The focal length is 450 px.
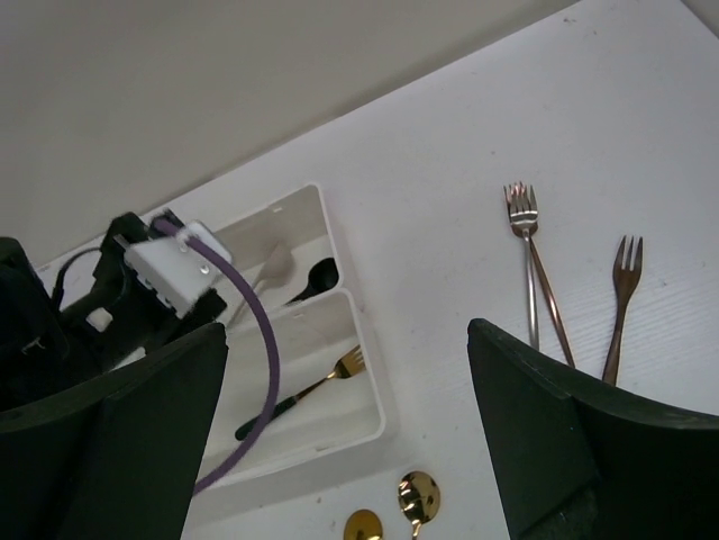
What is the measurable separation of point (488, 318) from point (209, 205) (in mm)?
456

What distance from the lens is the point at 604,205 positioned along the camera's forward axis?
45.9cm

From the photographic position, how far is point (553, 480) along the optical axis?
0.083 metres

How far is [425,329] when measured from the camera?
481 millimetres

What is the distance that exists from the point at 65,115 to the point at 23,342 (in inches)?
16.26

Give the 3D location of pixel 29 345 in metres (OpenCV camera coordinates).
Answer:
(-0.203, 0.044, 0.268)

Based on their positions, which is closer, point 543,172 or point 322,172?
point 543,172

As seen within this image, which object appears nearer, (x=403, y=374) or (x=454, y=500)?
(x=454, y=500)

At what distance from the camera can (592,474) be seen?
6.8 centimetres

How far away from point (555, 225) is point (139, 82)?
517 mm

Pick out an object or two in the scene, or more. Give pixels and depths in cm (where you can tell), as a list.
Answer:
- purple cable [273,372]
- dark handle [298,394]: 49.5 cm
- copper fork [620,293]: 41.8 cm
- silver fork [526,260]: 46.3 cm

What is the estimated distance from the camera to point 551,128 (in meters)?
0.516

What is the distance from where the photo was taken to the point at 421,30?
1.882 ft

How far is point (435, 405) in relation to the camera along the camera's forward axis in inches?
17.58

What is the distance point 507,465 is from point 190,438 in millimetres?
82

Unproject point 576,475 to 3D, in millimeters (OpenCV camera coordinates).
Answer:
(36, 34, 73)

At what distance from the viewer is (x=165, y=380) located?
103 millimetres

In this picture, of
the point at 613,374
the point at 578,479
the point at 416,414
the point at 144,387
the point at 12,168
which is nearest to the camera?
the point at 578,479
